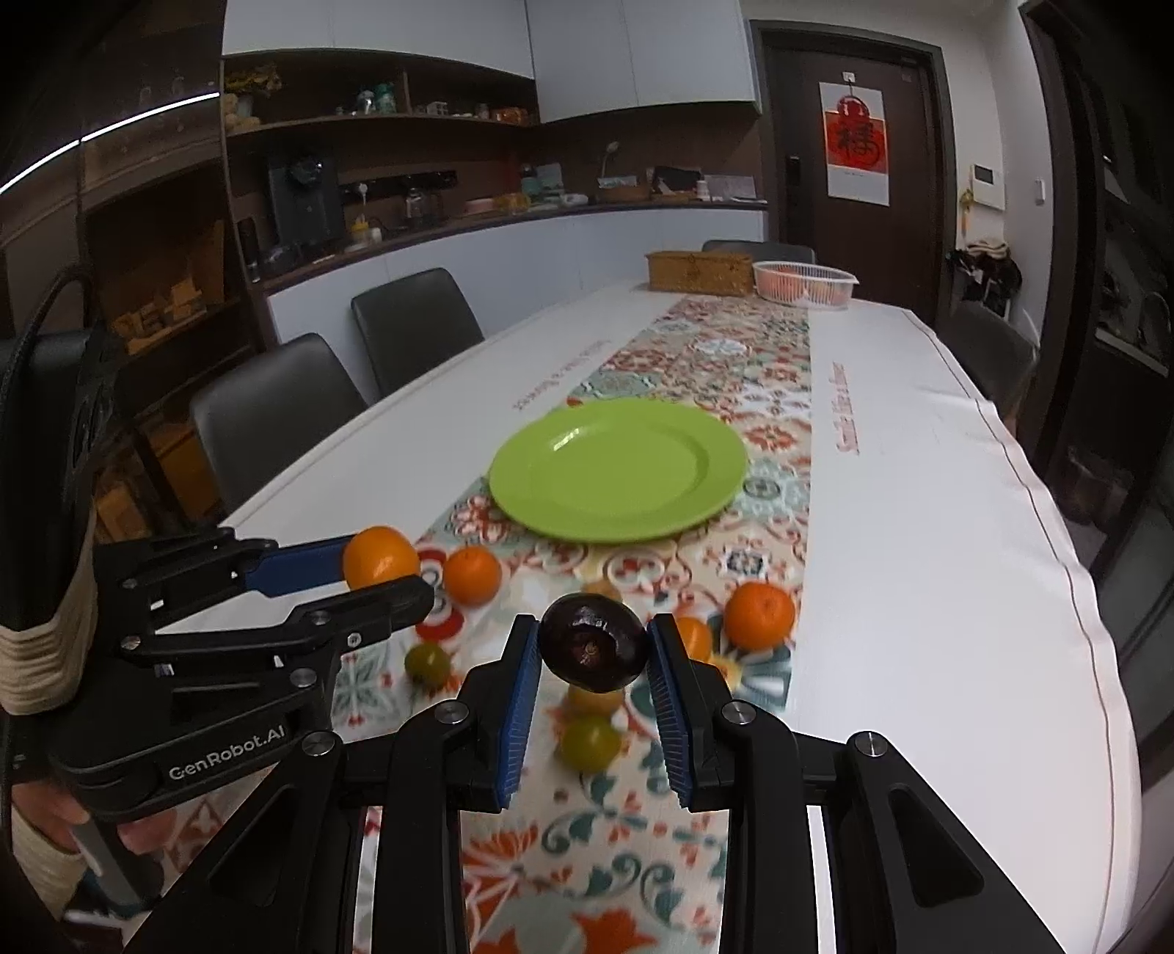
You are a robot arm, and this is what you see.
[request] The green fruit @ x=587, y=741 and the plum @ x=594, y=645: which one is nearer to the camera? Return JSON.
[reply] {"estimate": "plum"}
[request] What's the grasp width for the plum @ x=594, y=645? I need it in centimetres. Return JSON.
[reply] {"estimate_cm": 3.0}
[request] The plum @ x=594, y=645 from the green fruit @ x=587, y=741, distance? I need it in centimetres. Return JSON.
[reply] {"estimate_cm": 10.7}
